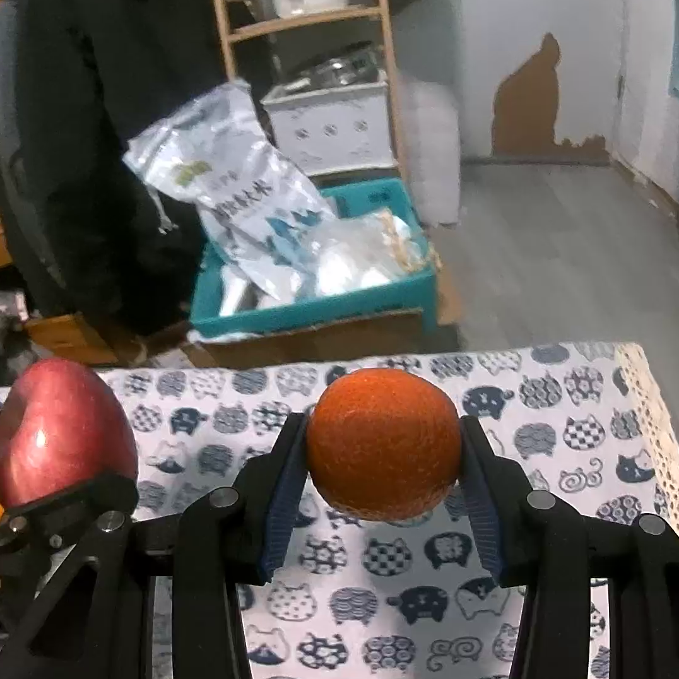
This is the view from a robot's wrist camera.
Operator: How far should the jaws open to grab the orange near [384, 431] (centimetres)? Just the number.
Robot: 4.2
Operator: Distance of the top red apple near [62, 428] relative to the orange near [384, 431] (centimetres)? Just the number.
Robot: 10.6
